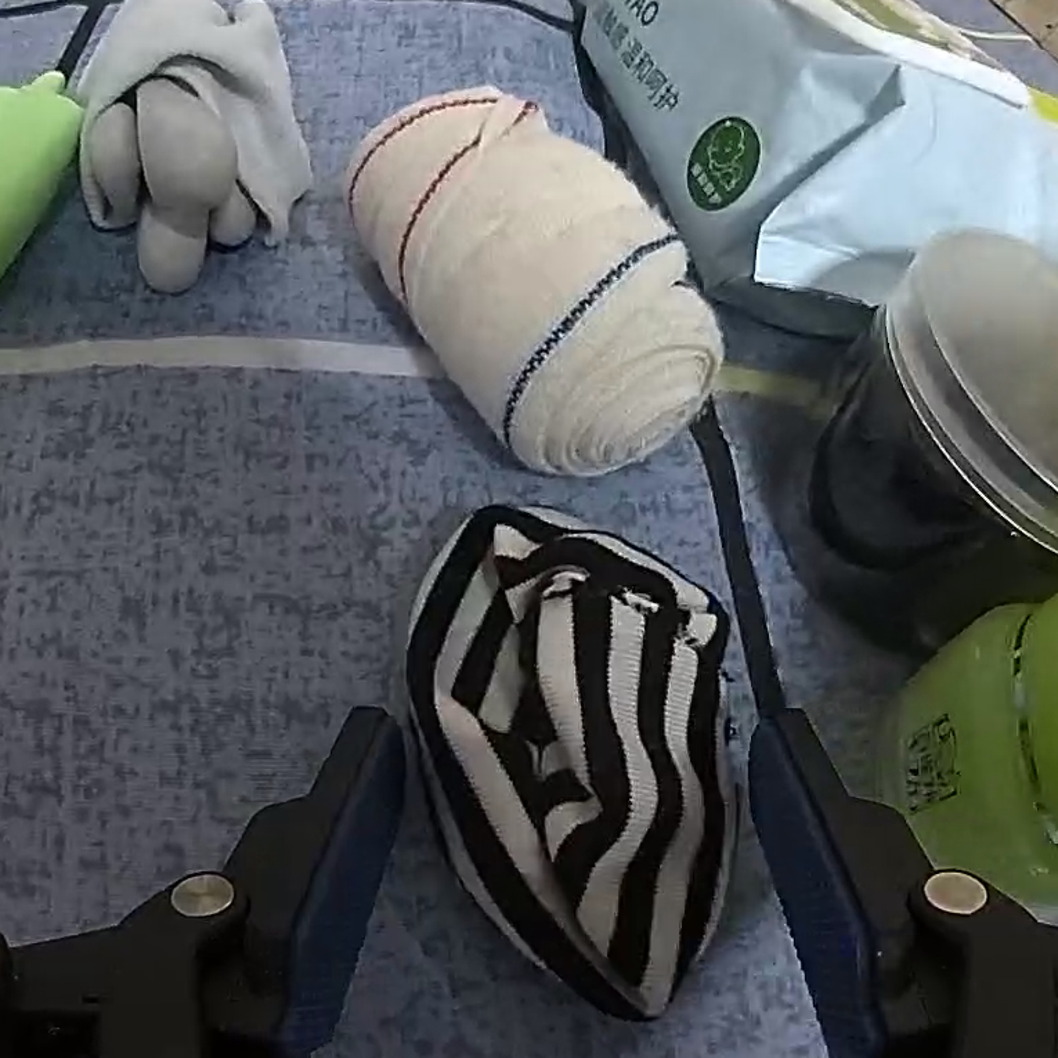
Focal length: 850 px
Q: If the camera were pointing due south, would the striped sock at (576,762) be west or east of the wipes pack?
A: east
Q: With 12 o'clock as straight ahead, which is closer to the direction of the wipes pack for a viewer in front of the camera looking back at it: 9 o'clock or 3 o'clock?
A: 9 o'clock
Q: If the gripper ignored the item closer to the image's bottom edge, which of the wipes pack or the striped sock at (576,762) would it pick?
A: the wipes pack
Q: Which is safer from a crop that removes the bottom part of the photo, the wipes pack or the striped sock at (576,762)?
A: the wipes pack
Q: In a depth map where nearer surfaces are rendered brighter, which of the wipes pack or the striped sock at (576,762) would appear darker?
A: the wipes pack
